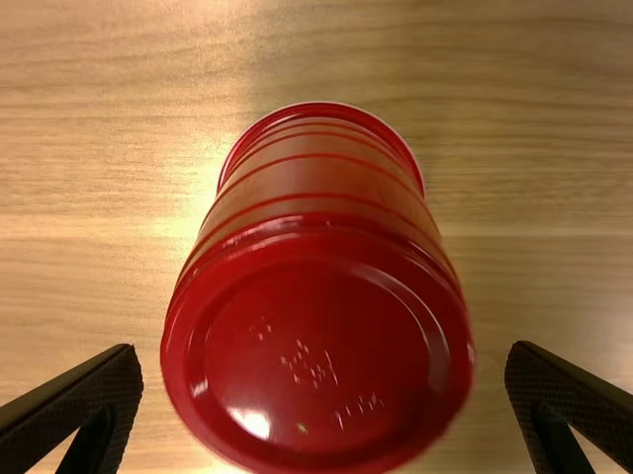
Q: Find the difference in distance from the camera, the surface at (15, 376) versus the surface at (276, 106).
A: About 5.2 centimeters
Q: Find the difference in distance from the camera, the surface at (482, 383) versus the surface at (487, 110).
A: About 5.3 centimeters
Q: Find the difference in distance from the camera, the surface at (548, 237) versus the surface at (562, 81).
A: About 2.5 centimeters
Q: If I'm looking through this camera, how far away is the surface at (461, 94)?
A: About 16.1 centimeters
